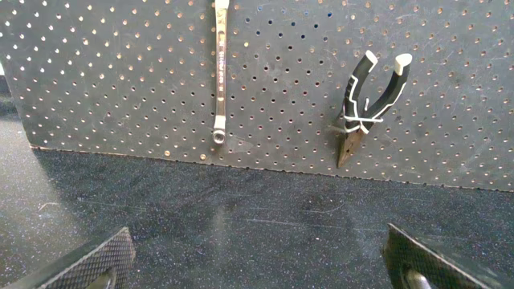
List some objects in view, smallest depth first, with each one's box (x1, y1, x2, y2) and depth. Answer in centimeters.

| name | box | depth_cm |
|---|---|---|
| black and white pliers | [337, 51, 412, 168] | 30.8 |
| silver metal wrench | [213, 0, 230, 144] | 32.8 |
| black pegboard | [0, 0, 514, 190] | 33.3 |

